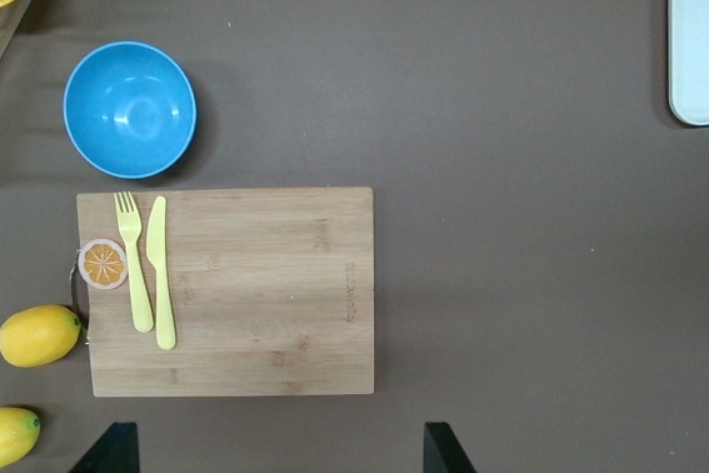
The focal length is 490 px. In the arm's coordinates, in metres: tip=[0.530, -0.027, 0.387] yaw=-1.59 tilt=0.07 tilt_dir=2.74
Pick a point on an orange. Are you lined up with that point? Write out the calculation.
Orange: pixel (101, 257)
Spot straight below the gripper: (313, 252)
Error right in the image ≈ -0.236 m
Error up in the image ≈ -0.001 m
Image right, in the arm's axes = (cos(yaw), sin(yaw)) = (cos(-1.59), sin(-1.59)) = (-0.019, -1.000)
Image up, in the arm's axes = (-sin(yaw), cos(yaw)) = (1.000, -0.019)
Move = error right × image right + error up × image up = -0.236 × (-0.019, -1.000) + (-0.001) × (1.000, -0.019) = (0.003, 0.236) m
New position = tip + move = (0.530, -0.027) + (0.003, 0.236) = (0.533, 0.209) m
Length of the move = √(0.003² + 0.236²) = 0.236 m
Lined up (within 0.02 m)? 0.236 ≥ 0.02, so no
